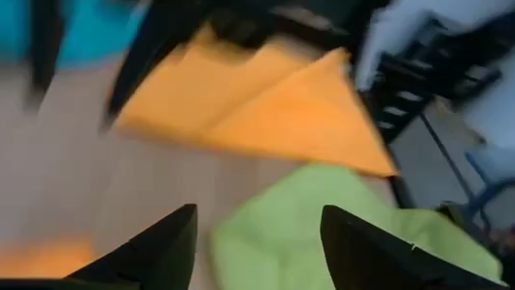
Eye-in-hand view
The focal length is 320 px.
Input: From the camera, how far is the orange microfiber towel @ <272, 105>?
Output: roughly 436 millimetres
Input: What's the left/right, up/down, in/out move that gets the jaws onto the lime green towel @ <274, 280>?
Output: 24 millimetres right, then 121 millimetres down, then 115 millimetres forward
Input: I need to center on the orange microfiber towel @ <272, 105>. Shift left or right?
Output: right
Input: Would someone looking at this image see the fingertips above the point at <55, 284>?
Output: yes
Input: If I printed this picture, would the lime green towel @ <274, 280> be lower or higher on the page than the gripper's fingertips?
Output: lower
